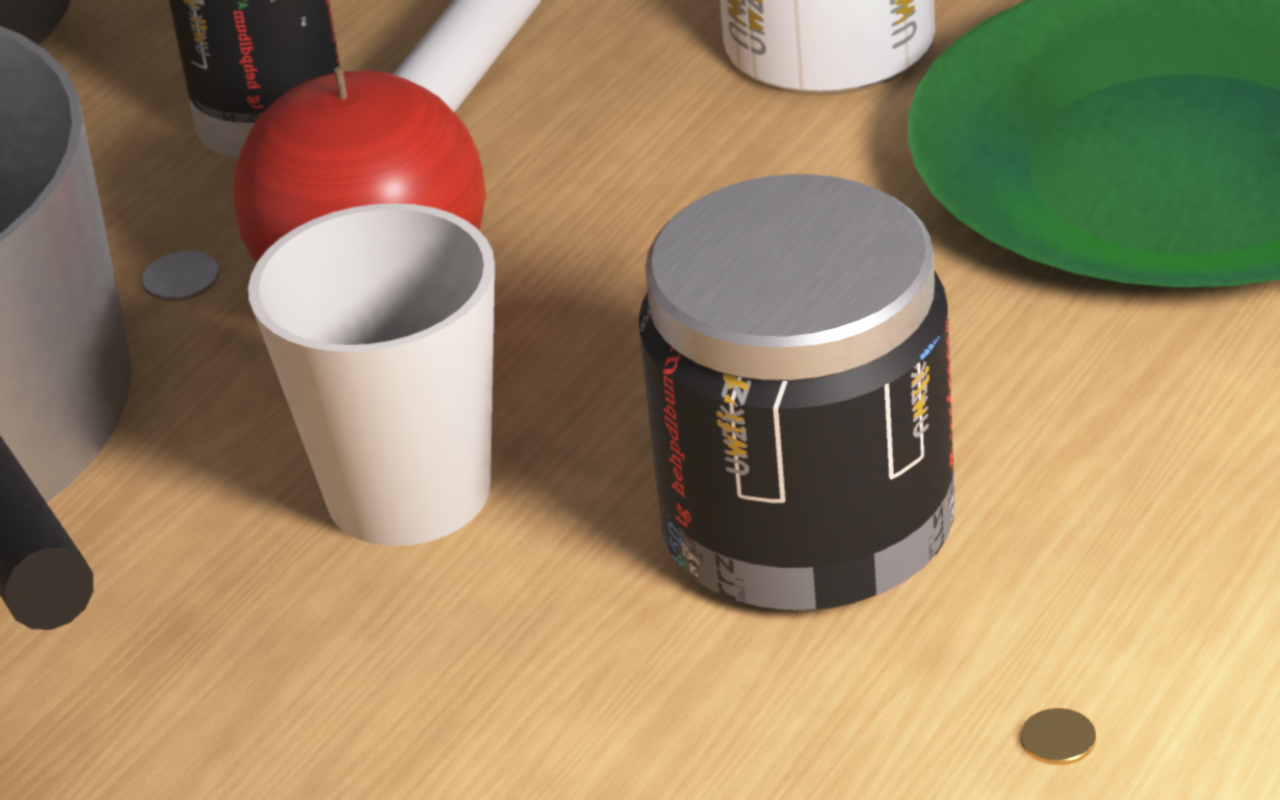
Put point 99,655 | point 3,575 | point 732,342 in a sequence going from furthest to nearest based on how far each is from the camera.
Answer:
point 99,655
point 732,342
point 3,575

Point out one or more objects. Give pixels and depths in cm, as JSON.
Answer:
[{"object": "jar", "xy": [798, 391], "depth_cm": 86.8}, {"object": "coin", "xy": [180, 276], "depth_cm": 107.0}]

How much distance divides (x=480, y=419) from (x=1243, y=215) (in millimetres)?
266

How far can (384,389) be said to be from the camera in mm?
911

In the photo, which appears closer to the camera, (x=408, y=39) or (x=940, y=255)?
(x=940, y=255)

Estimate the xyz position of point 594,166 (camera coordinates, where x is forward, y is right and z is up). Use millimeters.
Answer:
(1103, -15, 79)

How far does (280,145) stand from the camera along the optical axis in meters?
1.008

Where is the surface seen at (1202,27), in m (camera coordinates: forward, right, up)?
(1.115, 0.192, 0.127)

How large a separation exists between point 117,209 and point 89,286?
13.0 cm

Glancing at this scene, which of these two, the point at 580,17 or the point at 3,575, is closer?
the point at 3,575

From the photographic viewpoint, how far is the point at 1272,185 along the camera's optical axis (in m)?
1.053

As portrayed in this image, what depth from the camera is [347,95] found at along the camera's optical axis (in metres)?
1.015

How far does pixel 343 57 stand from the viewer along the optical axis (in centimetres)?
117.0

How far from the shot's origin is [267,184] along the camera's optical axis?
1.007 meters

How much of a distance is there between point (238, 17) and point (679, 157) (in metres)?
0.154

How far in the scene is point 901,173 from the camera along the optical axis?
3.556ft

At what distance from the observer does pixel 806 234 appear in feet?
2.933

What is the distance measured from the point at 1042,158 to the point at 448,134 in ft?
0.660
